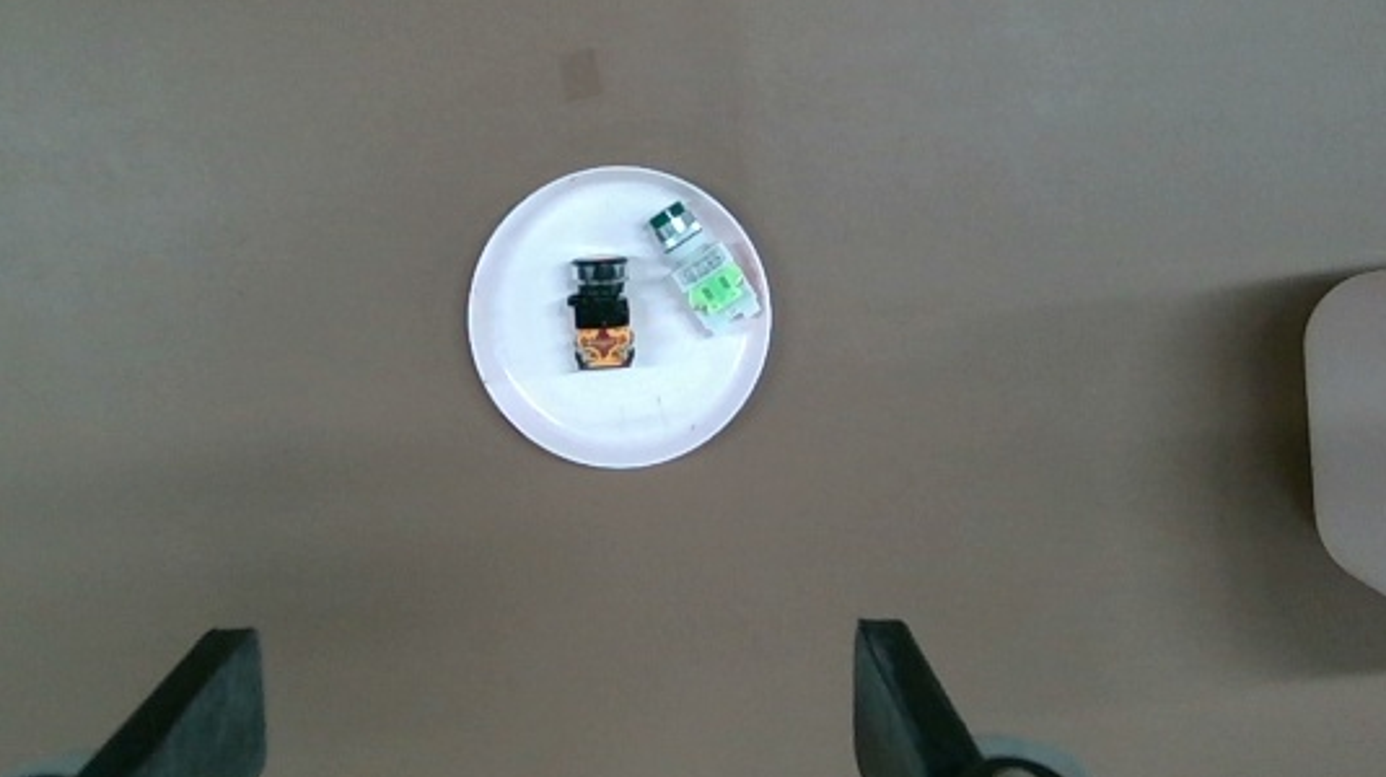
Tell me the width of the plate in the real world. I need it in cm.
18.7cm
